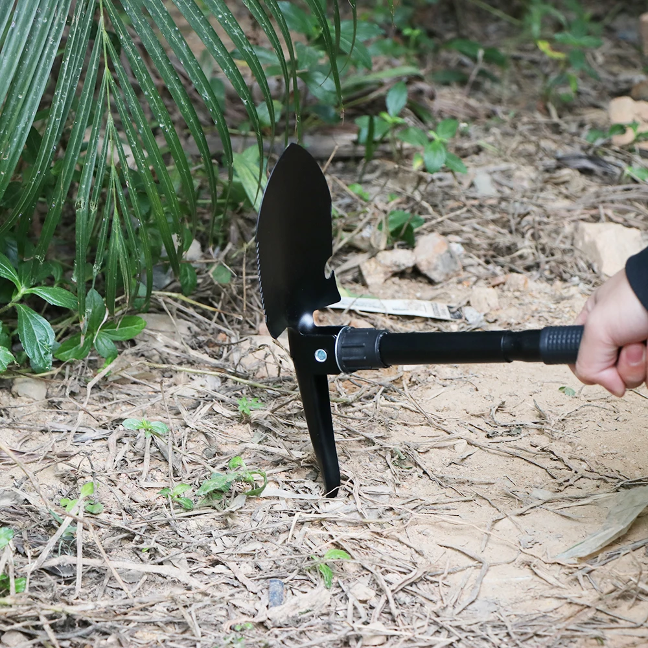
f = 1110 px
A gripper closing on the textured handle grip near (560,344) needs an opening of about 3 cm.
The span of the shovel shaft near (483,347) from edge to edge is 2 cm.
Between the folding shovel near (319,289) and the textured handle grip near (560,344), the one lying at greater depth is the folding shovel.
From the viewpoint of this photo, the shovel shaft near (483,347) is 80 cm away.
